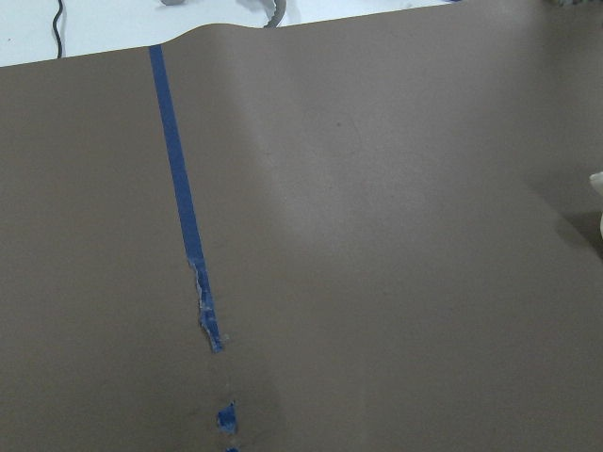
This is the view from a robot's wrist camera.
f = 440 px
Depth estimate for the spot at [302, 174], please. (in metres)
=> 0.304m
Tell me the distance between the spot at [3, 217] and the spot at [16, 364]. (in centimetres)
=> 9.7cm
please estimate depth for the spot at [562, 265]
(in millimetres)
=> 280mm
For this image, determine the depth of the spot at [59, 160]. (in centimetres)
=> 29.9cm
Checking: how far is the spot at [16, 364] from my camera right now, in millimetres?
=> 234mm
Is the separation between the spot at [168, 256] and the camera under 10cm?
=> nope
